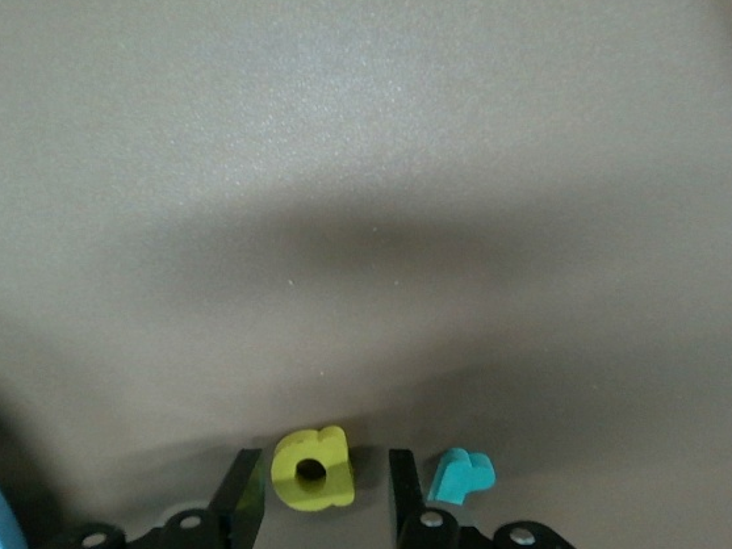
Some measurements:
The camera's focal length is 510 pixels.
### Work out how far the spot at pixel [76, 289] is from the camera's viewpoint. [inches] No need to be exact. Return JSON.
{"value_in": 6}

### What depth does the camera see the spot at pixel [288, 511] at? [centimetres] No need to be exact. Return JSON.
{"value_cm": 16}

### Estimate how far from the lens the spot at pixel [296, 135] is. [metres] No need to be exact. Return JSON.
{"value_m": 0.14}

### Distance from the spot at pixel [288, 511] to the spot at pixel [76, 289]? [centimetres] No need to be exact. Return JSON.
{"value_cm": 10}

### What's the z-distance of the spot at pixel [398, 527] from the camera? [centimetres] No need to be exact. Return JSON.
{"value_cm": 12}

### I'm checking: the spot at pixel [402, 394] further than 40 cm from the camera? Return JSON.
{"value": false}

